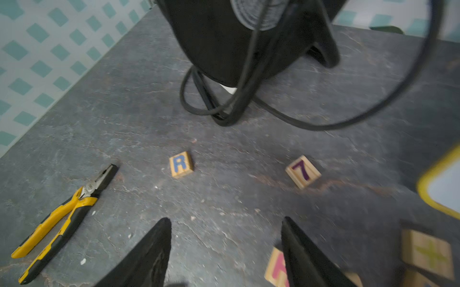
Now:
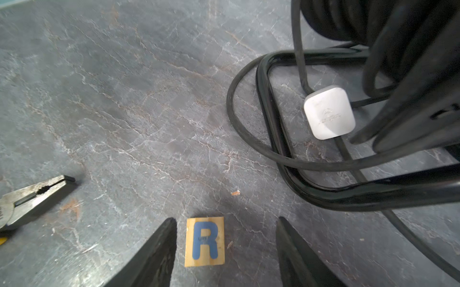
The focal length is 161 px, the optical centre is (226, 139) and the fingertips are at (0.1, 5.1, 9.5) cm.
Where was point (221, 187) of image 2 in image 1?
[186, 141]
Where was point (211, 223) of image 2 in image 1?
[181, 155]
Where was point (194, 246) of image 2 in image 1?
[174, 167]
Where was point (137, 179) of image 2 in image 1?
[144, 154]
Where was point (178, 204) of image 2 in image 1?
[166, 157]
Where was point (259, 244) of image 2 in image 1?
[210, 158]
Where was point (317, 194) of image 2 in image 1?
[227, 120]
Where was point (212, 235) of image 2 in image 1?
[182, 160]
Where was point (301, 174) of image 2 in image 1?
[222, 115]
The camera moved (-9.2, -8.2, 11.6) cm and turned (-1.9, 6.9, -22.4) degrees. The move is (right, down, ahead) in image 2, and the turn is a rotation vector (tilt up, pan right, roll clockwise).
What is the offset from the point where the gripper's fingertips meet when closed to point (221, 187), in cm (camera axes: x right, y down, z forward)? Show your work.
Match in image 1: (186, 141)
Lens distortion: small
Corrected for the turn = (186, 141) rotated by (1.9, -6.9, 22.4) degrees = (169, 116)
Parallax in y = 116 − 187 = -71 px
Pixels from centre = 116 − 139 = -23 px
Depth = (focal length × move down − pixels from centre × move ahead) ÷ parallax = (161 × (-8.2) − (-23) × 11.6) ÷ (-71) = (-1320.2 − (-266.8)) ÷ (-71) = -1053.4 ÷ (-71) = 14.8 cm
Right of the camera ≈ -0.4 cm
Down from the camera ≈ 4.1 cm
Offset = (right, down, depth) − fingertips = (-0.4, 4.1, 14.8) − (0.1, 5.1, 9.5) = (-0.5, -1.0, 5.3) cm
Would closing now pinch that exact spot? no
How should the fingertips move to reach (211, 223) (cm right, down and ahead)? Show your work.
Match in image 1: (181, 155)
Lens distortion: small
Corrected for the turn = (181, 155) rotated by (1.9, -6.9, 22.4) degrees = (158, 127)
Parallax in y = 127 − 223 = -96 px
Pixels from centre = 127 − 139 = -12 px
Depth = (focal length × move down − pixels from centre × move ahead) ÷ parallax = (161 × (-8.2) − (-12) × 11.6) ÷ (-96) = (-1320.2 − (-139.2)) ÷ (-96) = -1181 ÷ (-96) = 12.3 cm
Right of the camera ≈ -1.1 cm
Down from the camera ≈ 6.0 cm
Offset = (right, down, depth) − fingertips = (-1.1, 6.0, 12.3) − (0.1, 5.1, 9.5) = (-1.2, 0.9, 2.8) cm
Would closing now pinch that exact spot? no
